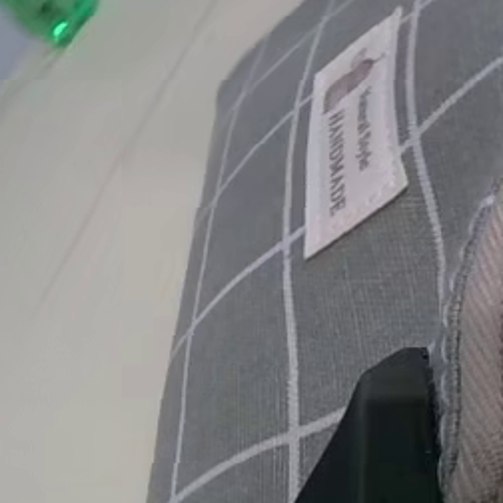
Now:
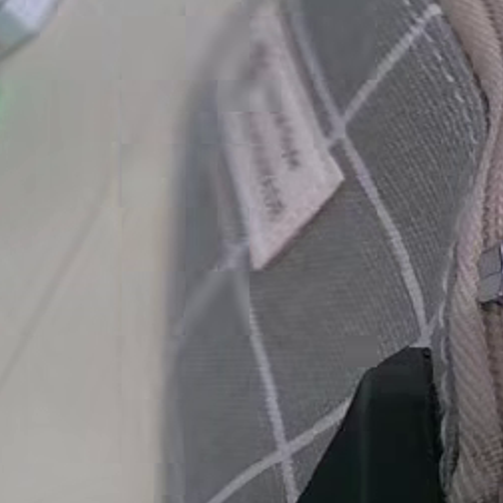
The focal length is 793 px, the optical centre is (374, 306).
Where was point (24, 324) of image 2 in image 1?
[135, 139]
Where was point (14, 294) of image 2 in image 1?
[125, 123]
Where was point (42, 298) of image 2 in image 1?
[150, 118]
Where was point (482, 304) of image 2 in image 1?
moved
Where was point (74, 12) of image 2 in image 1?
out of view
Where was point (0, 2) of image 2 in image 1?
out of view
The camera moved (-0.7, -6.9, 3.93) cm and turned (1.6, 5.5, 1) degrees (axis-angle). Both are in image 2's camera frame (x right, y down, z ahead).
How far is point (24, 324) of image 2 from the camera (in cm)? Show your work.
Match in image 1: (135, 139)
Lens distortion: small
With the camera's turn undone = (135, 139) rotated by (-1.6, -5.5, -1) degrees = (48, 162)
Parallax in y = 162 − 324 = -162 px
Pixels from centre = 162 − 306 = -144 px
Depth = (focal length × move down − pixels from centre × move ahead) / parallax = (793 × (-6.9) − (-144) × 3.93) / (-162) = (-5471.7 − (-565.92)) / (-162) = -4905.78 / (-162) = 30.3 cm
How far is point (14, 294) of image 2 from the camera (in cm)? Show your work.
Match in image 1: (125, 123)
Lens distortion: small
With the camera's turn undone = (125, 123) rotated by (-1.6, -5.5, -1) degrees = (37, 145)
Parallax in y = 145 − 294 = -149 px
Pixels from centre = 145 − 306 = -161 px
Depth = (focal length × move down − pixels from centre × move ahead) / parallax = (793 × (-6.9) − (-161) × 3.93) / (-149) = (-5471.7 − (-632.73)) / (-149) = -4838.97 / (-149) = 32.5 cm
